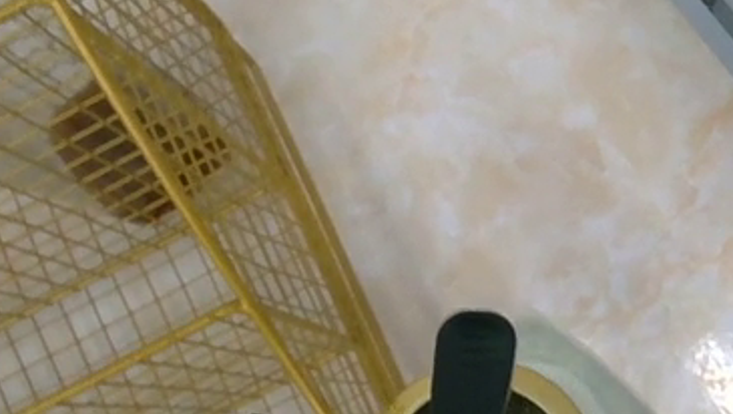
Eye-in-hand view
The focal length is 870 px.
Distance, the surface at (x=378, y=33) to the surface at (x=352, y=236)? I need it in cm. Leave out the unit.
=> 9.8
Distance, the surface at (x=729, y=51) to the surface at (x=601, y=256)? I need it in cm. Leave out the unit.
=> 11.3
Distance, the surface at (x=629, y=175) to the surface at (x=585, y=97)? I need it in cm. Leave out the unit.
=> 4.2
